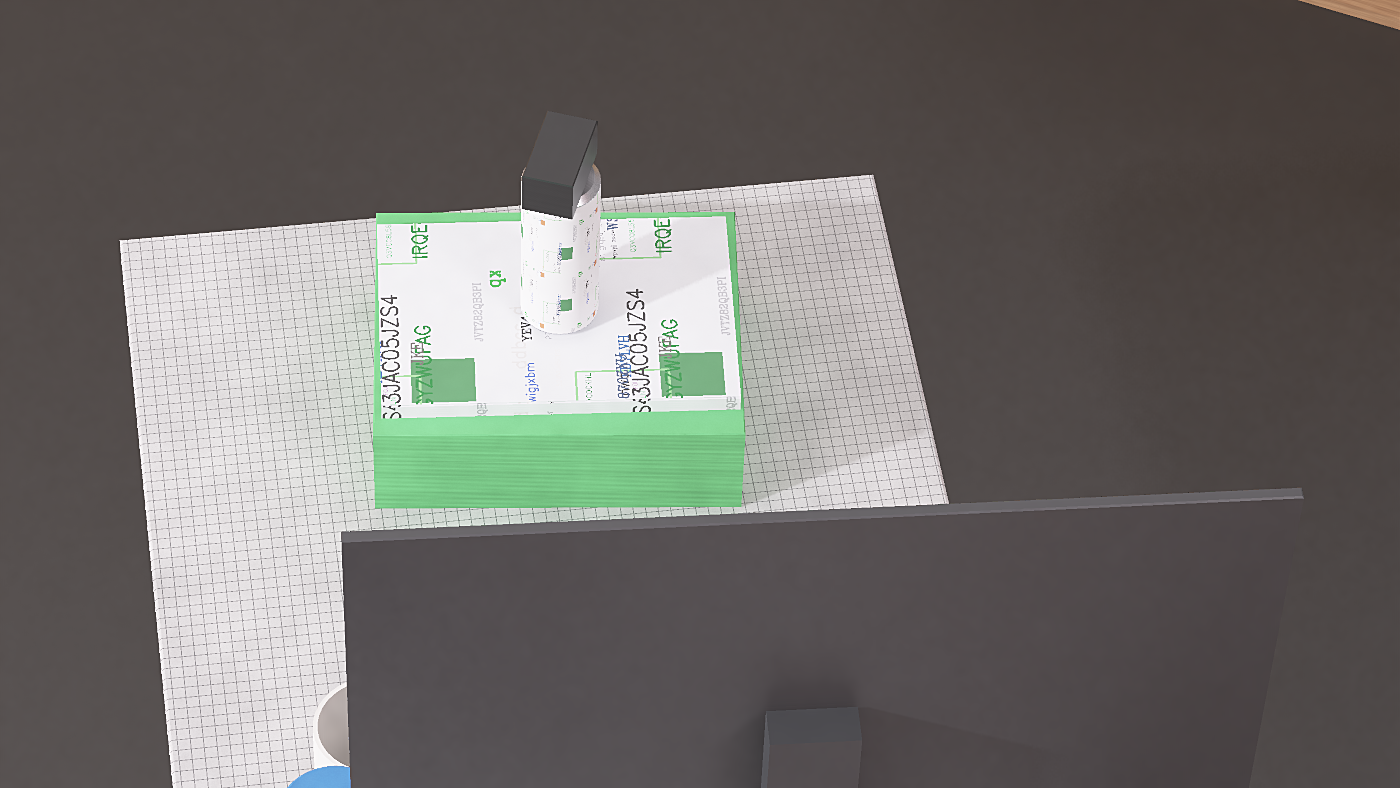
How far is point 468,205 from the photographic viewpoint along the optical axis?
462.2cm

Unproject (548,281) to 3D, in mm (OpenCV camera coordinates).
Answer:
(-102, -76, 3404)

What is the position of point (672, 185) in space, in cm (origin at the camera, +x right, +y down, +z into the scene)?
(-2.5, -19.2, 464.6)

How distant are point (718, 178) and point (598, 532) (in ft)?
5.927

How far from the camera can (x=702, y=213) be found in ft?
11.624

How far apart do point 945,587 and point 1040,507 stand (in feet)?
0.278

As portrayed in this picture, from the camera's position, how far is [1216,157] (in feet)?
15.387

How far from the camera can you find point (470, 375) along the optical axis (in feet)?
11.230

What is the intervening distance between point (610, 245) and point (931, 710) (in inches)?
23.44

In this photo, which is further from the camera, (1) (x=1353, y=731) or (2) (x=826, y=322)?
(1) (x=1353, y=731)

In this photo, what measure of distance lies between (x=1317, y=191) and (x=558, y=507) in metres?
1.397

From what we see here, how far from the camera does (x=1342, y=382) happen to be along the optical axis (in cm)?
451.5

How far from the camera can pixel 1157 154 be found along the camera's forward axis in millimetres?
4690

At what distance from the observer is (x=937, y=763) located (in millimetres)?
3067

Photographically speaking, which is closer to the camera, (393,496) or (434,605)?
(434,605)

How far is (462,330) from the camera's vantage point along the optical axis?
11.315 ft

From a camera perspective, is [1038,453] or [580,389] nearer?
[580,389]
